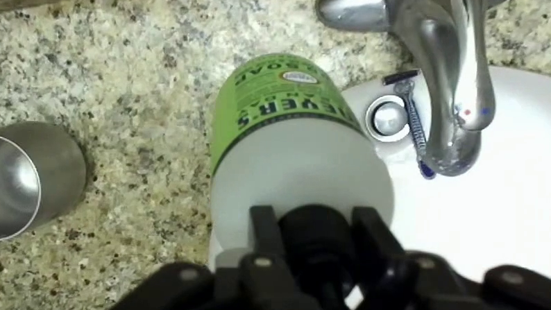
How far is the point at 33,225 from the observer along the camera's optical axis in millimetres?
358

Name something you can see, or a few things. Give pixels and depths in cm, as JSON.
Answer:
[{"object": "leftward mug", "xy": [50, 164], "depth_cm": 37.1}]

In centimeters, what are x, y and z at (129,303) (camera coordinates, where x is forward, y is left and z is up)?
(10.4, 3.1, -3.2)

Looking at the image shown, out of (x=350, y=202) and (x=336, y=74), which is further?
(x=336, y=74)

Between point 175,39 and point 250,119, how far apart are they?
0.910 feet

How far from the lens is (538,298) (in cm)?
11.6

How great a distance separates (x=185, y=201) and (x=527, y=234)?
0.307m

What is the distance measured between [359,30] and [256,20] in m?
0.087

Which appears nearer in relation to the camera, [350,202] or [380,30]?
[350,202]

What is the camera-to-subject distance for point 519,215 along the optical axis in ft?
1.547

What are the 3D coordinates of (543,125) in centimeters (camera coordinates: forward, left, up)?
(46.1, -22.7, 2.4)

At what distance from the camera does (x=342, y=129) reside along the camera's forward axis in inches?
7.38

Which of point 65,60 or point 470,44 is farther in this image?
point 65,60

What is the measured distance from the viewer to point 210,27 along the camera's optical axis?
0.446 metres

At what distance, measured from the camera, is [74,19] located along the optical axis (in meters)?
0.443

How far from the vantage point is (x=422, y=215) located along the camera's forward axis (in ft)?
1.546

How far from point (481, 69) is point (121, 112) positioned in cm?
29.2

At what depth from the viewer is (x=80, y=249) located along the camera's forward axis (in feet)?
1.530
